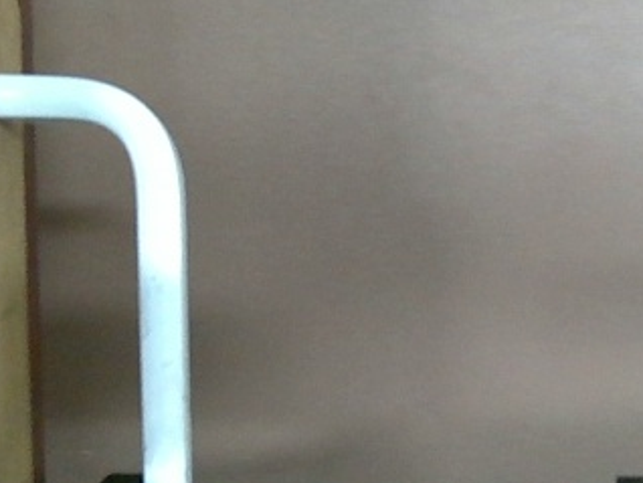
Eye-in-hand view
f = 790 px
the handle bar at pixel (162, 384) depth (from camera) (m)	0.140
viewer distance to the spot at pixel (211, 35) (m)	0.286
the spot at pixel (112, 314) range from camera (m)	0.291
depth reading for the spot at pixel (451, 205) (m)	0.287
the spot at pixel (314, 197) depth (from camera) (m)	0.288
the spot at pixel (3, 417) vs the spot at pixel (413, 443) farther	spot at pixel (413, 443)
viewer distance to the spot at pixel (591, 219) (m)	0.287
